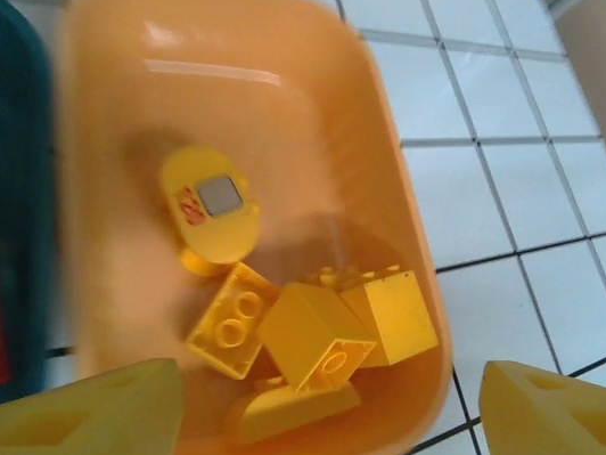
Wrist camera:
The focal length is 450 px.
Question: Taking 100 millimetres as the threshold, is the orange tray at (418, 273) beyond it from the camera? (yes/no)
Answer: yes

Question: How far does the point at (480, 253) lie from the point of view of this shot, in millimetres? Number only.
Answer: 337

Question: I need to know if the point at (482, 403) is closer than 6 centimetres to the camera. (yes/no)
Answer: no

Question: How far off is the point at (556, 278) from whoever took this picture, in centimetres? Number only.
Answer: 36

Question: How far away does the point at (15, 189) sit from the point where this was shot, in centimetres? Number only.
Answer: 22

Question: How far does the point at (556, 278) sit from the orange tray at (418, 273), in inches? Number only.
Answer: 8

